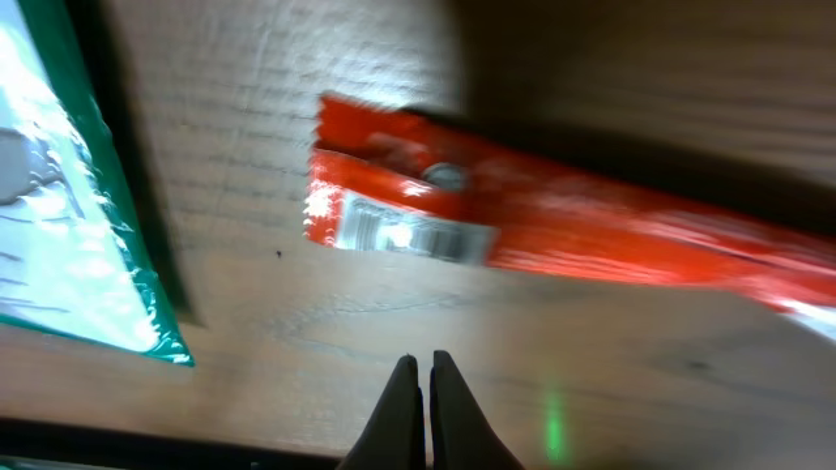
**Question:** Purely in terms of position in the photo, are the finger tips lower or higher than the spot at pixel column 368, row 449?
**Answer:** Higher.

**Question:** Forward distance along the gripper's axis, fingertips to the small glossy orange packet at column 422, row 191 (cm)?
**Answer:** 0.9 cm.

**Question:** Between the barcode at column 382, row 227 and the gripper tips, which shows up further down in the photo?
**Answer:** The gripper tips.

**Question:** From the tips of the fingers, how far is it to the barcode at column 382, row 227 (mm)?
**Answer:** 37 mm.

